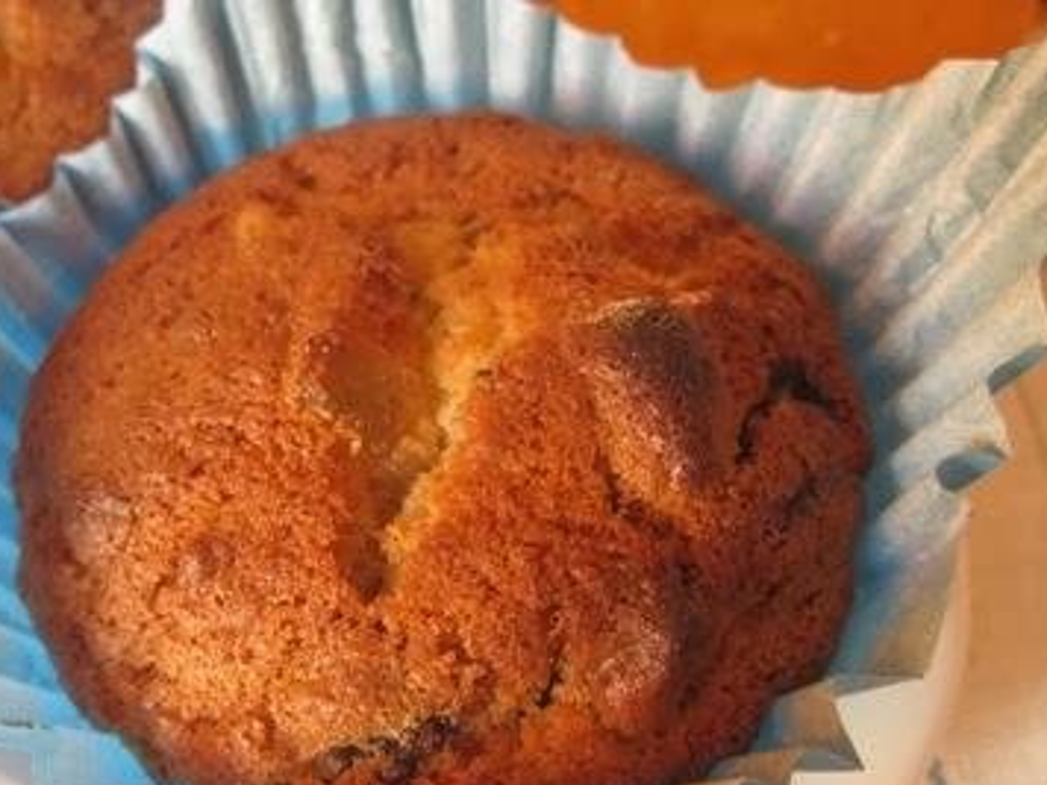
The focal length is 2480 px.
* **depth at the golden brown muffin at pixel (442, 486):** 195 mm
